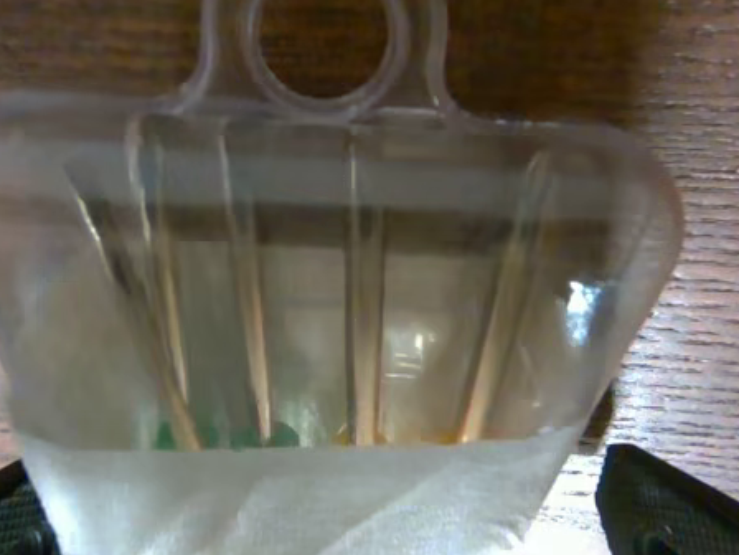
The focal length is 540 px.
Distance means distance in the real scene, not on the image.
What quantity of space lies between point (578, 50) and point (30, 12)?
0.227ft

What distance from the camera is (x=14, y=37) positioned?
0.066 meters

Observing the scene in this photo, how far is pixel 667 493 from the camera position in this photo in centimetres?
7.8

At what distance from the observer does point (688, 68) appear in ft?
0.227

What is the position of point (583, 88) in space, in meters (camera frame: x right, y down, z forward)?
(0.027, -0.024, 0.070)

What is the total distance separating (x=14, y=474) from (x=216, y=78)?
0.209 ft

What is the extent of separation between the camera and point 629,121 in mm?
72

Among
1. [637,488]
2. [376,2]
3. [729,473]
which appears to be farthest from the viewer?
[729,473]

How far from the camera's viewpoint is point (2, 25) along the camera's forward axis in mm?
65

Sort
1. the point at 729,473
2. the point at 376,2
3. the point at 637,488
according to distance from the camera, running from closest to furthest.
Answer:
the point at 376,2, the point at 637,488, the point at 729,473

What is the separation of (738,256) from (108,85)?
0.094 meters

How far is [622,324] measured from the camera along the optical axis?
3.52 inches

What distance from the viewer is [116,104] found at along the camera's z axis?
2.84 inches

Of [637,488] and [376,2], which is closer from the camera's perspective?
[376,2]

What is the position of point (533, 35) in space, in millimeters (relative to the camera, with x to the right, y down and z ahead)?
(20, -30, 67)

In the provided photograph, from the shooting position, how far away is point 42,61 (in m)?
0.068

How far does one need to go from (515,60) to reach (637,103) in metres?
0.017

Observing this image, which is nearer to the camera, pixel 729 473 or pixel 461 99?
pixel 461 99

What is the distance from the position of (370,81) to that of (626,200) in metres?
0.040

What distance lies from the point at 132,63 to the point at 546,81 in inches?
2.12

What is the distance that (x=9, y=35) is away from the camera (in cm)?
6.6

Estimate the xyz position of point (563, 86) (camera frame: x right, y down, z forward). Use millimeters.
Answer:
(25, -25, 70)

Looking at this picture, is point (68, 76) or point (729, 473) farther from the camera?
point (729, 473)
